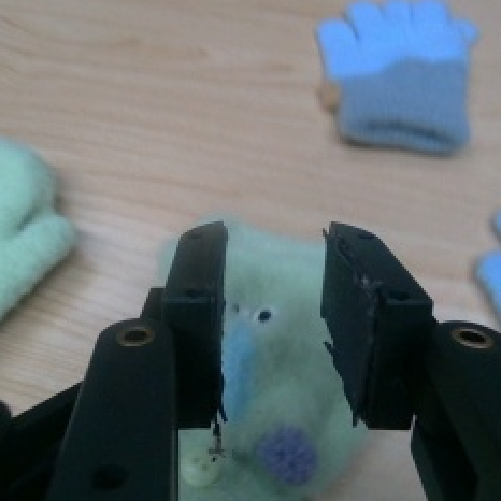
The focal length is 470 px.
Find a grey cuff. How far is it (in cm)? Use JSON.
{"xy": [403, 108], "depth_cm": 21.1}
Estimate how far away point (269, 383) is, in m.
0.15
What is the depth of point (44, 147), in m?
0.22
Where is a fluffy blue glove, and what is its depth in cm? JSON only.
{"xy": [392, 48], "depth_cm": 24.7}
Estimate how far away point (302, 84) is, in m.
0.25
